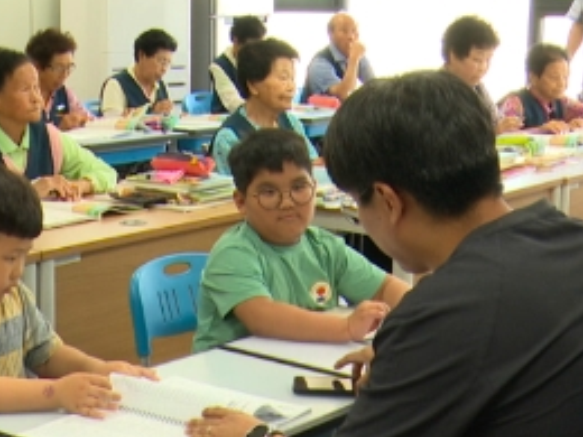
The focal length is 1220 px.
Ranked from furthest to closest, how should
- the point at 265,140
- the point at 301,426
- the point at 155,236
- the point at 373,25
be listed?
the point at 373,25
the point at 155,236
the point at 265,140
the point at 301,426

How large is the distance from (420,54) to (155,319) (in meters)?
6.64

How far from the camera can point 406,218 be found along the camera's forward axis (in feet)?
5.49

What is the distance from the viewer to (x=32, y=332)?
7.78 feet

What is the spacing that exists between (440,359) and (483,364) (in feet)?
0.17

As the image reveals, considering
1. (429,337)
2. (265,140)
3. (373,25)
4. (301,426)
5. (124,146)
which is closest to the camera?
(429,337)

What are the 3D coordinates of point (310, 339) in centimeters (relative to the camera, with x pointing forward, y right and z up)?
(259, 4, -26)

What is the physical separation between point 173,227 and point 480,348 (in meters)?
2.27

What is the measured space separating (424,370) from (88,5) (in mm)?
6924

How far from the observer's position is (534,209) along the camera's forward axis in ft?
5.39

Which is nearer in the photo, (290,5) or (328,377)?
(328,377)

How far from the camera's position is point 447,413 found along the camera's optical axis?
152cm

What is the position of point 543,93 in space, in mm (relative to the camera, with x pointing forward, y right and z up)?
(6295, 1271, 635)

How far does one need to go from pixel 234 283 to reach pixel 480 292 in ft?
3.85

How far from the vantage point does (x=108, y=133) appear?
19.5 ft

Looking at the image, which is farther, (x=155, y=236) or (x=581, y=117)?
(x=581, y=117)

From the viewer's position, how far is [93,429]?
1.96 meters

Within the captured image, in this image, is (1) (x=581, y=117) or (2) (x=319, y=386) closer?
(2) (x=319, y=386)

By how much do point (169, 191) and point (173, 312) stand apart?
1.31m

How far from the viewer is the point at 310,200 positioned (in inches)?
109

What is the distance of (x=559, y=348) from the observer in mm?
1514

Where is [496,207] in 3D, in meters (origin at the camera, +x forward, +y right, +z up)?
(1.69, 0.28, 0.02)

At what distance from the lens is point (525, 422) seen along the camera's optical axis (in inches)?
59.6
